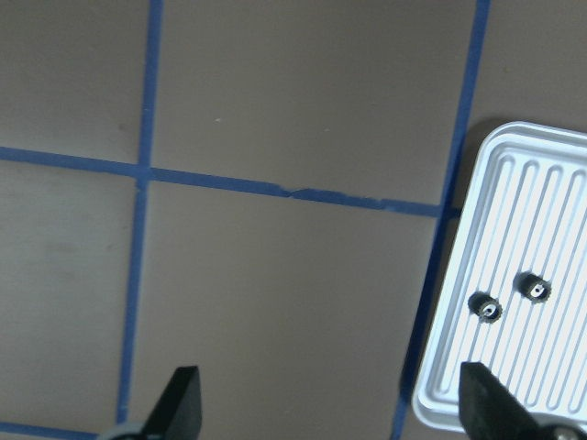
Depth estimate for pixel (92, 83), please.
roughly 31.1 cm

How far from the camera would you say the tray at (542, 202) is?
roughly 33.5 cm

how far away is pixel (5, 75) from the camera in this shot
roughly 30.7 cm

